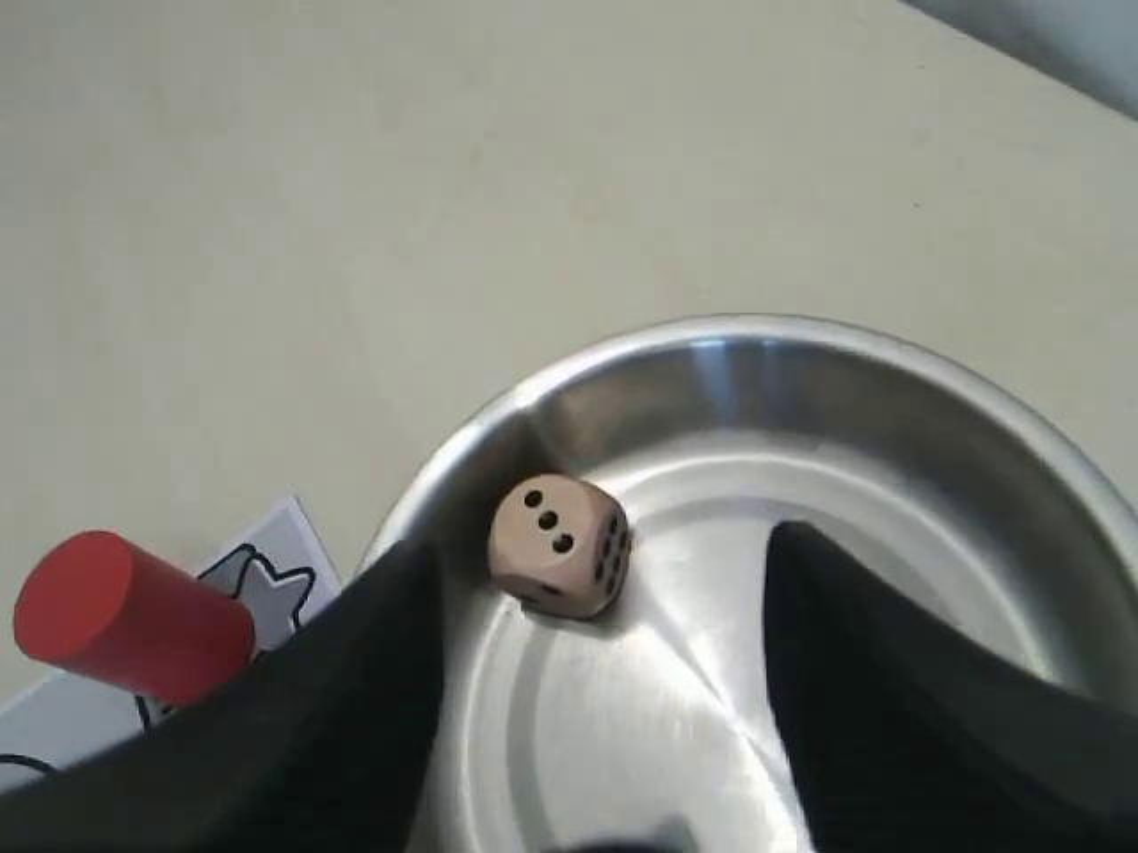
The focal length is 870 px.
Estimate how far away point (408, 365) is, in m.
0.31
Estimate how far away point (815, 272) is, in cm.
28.1
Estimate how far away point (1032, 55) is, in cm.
31.5
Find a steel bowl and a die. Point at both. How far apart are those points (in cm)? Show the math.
Steel bowl: at (617, 727), depth ~ 22.4 cm
Die: at (559, 532), depth ~ 22.3 cm
Difference in the image plane ~ 5.2 cm
Depth difference = 22.4 - 22.3 = 0.1 cm
Distance = sqrt(difference in the image plane**2 + depth difference**2) = sqrt(5.2**2 + 0.1**2) = 5.2 cm
